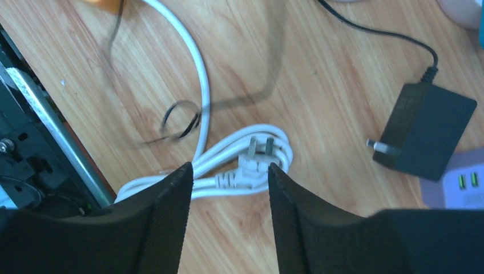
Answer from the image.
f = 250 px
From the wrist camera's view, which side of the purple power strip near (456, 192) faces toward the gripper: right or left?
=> left
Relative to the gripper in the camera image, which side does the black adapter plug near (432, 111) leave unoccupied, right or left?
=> left
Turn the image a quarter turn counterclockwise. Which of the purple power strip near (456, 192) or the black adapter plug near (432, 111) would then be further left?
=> the black adapter plug
